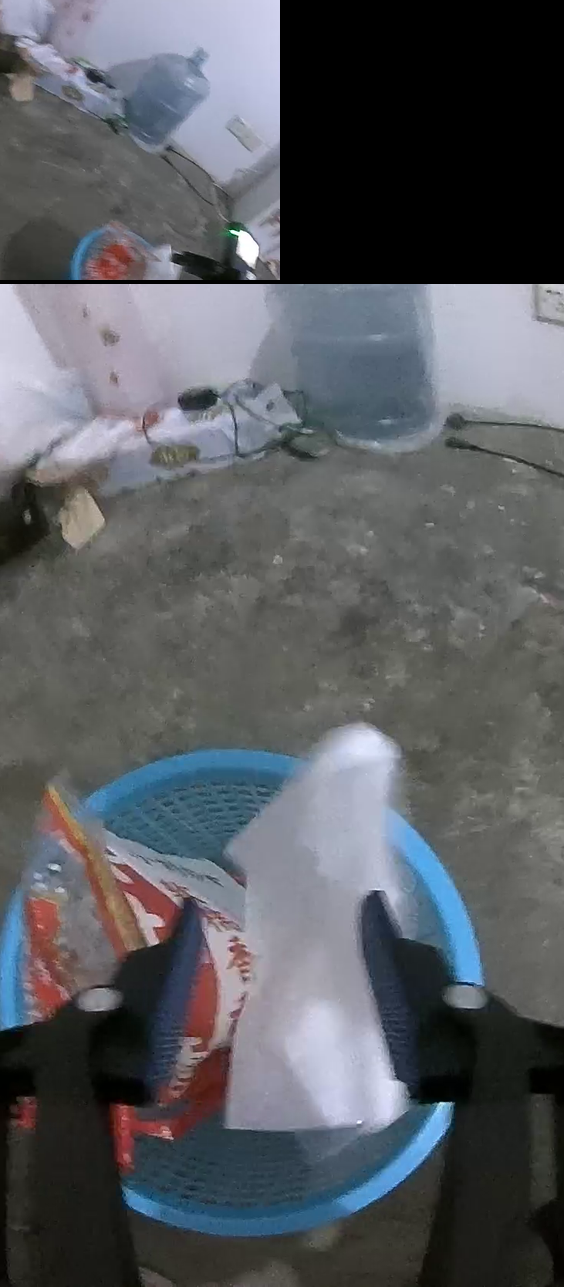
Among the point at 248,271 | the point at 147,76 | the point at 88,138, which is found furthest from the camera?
the point at 147,76

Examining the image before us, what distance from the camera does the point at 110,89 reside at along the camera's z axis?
55.38 inches

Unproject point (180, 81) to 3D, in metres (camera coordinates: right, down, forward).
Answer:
(0.170, -0.239, 1.272)

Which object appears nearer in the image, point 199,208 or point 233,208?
point 199,208

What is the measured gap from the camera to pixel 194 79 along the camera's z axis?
50.80 inches

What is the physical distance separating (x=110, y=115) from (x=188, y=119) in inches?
16.48

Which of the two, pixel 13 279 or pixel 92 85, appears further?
pixel 92 85

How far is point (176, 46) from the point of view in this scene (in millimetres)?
1425

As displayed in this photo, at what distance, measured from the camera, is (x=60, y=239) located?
81.6 centimetres

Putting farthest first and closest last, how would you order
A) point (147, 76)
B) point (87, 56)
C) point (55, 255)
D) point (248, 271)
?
point (87, 56)
point (147, 76)
point (55, 255)
point (248, 271)

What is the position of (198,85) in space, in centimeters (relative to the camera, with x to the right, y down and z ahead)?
(24.4, -22.5, 129.8)

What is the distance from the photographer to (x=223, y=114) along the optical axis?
59.14 inches

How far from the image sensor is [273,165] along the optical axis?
5.011 ft

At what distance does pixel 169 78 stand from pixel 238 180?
0.683m

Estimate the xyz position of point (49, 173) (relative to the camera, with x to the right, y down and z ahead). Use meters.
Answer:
(-0.281, 0.102, 0.961)

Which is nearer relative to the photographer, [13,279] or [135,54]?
[13,279]

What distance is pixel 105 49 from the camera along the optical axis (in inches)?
59.18

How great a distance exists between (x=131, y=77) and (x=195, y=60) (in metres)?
0.363

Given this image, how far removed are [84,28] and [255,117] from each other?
2.849ft

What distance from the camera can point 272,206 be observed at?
52.50 inches

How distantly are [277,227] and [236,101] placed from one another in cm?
60.0

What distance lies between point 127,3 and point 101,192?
876 millimetres

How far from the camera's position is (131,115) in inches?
55.03
